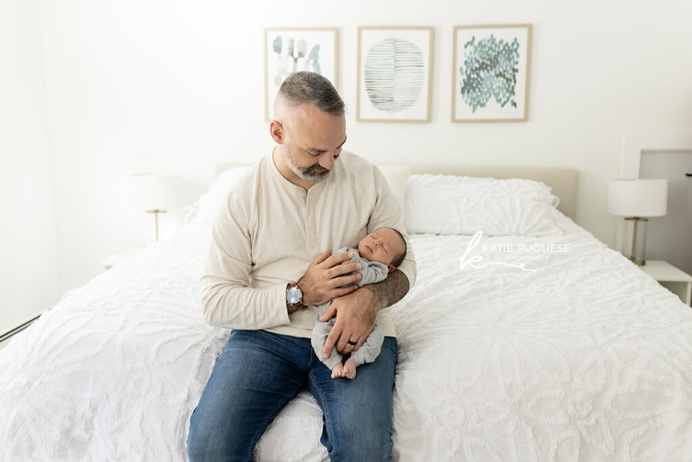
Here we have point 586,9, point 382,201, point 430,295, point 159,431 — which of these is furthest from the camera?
point 586,9

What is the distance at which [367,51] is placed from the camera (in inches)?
127

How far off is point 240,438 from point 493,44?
2685 mm

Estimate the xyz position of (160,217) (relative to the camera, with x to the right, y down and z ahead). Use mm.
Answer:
(-1179, -86, 3525)

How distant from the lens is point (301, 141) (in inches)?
53.7

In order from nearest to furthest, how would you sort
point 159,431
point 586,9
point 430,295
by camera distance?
point 159,431 < point 430,295 < point 586,9

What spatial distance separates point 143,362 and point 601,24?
2.96 meters

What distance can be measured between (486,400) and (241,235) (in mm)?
727

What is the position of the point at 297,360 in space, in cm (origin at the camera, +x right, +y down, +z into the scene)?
(-12, 32, 137)

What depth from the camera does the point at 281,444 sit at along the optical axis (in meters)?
1.25

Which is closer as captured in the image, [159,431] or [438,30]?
[159,431]

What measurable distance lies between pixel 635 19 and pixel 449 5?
1015mm

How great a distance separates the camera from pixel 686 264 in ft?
10.7

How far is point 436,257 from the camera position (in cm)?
231

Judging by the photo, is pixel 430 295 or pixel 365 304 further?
pixel 430 295

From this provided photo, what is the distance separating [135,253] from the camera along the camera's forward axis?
330 cm

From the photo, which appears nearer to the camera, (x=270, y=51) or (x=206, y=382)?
(x=206, y=382)

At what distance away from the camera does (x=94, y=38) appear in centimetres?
332

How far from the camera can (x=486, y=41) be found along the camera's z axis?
3.15 meters

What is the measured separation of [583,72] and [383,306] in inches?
93.9

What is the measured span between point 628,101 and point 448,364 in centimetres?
248

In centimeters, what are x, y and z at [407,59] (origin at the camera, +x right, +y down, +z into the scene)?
(36, -100, 322)

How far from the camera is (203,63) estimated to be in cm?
333
